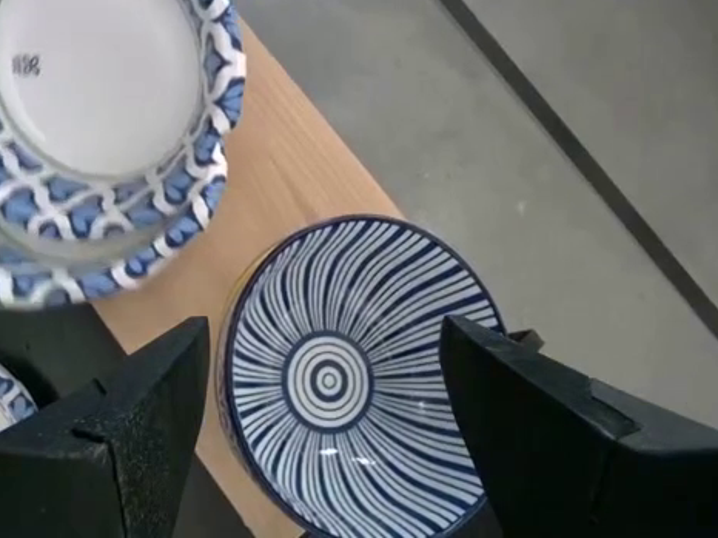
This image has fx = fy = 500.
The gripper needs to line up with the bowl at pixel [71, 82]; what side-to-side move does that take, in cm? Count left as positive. +15.7
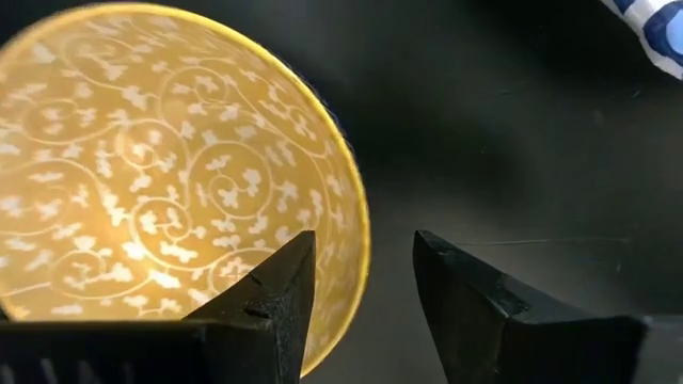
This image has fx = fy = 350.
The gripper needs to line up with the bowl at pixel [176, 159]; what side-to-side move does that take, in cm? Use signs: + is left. +7.7
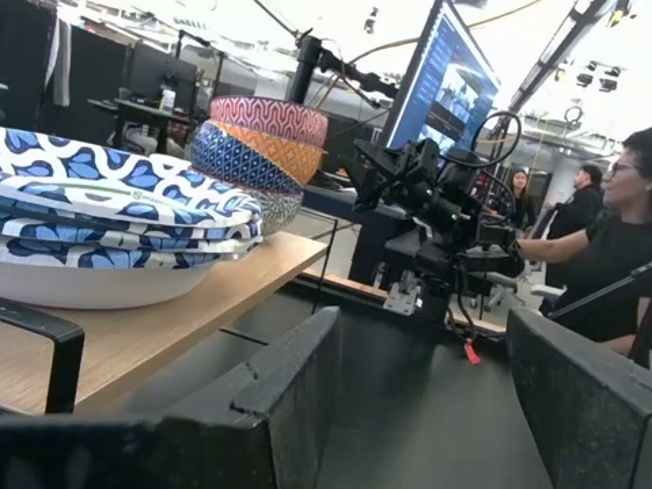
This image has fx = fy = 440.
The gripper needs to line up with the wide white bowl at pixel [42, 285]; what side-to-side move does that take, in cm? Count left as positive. +16.3
